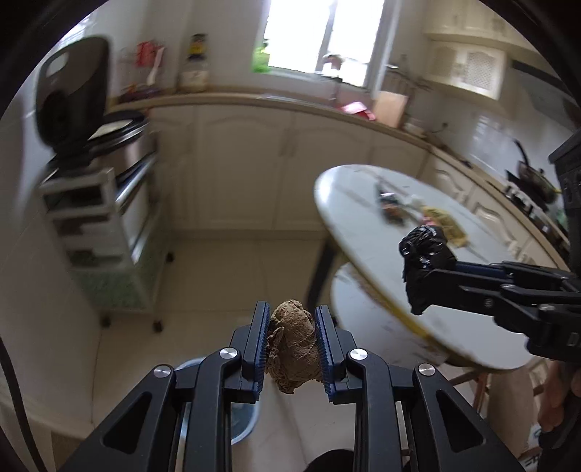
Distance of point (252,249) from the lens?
52.0 inches.
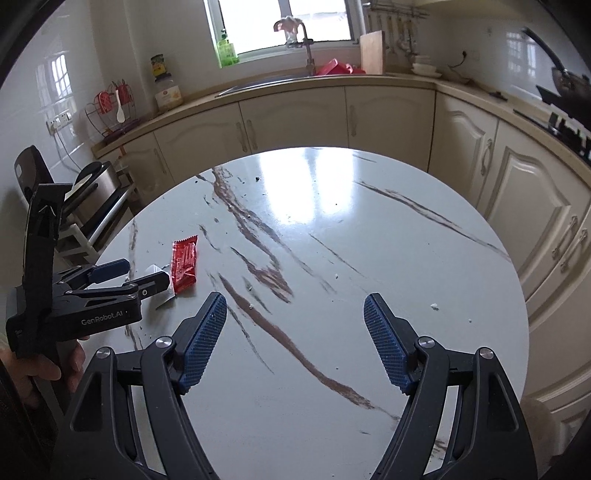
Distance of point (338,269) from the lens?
7.9 inches.
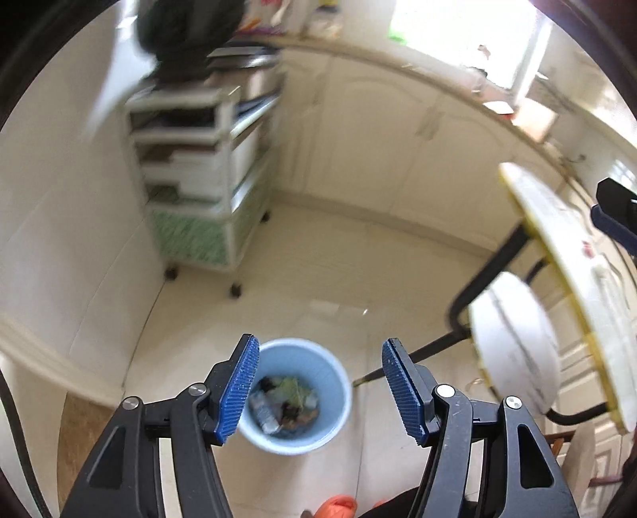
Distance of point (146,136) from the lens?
18.3 inches.
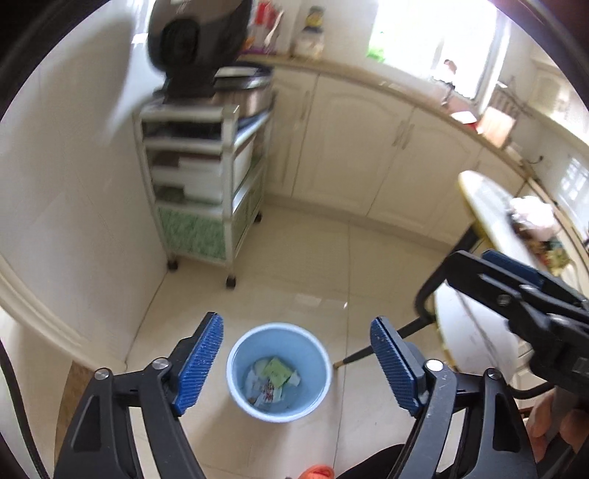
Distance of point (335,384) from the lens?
31.0 inches.
